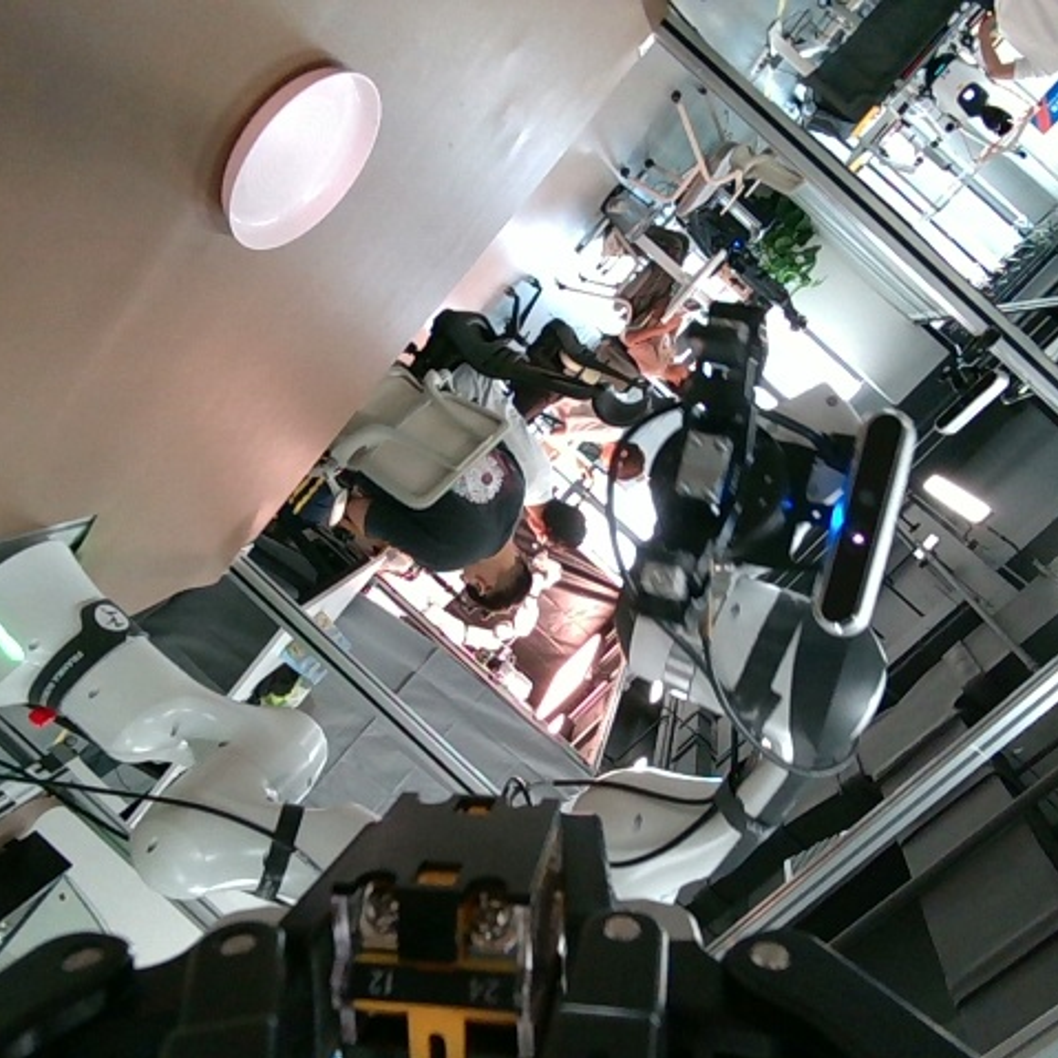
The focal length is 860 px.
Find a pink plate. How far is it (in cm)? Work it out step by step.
Pixel: (305, 144)
Opposite edges: (231, 223), (373, 81)
Apparent span = √((373 - 231)² + (223 - 81)²) = 201 px
Real span ≈ 18.0 cm
Depth = focal length · real span / apparent span = 860 · 18.0 / 201 = 77.0 cm
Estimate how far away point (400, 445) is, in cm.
249.3
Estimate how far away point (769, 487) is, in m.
0.483
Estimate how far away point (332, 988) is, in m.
0.120
